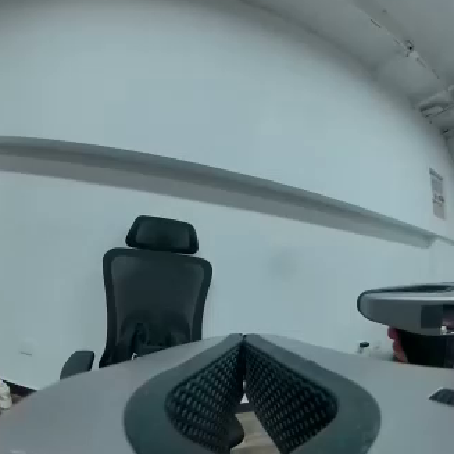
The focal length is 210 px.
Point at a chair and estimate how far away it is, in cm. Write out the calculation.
Pixel: (150, 295)
Edge pixels: (104, 290), (206, 294)
Size in the image = √((206 − 104)² + (294 − 290)²) = 102 px
Physical size ≈ 47.2 cm
Depth = focal length × physical size ÷ size in the image = 210 × 47.2 ÷ 102 = 97.2 cm
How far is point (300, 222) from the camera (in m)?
1.328
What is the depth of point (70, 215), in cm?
89.6
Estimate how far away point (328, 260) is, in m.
1.377
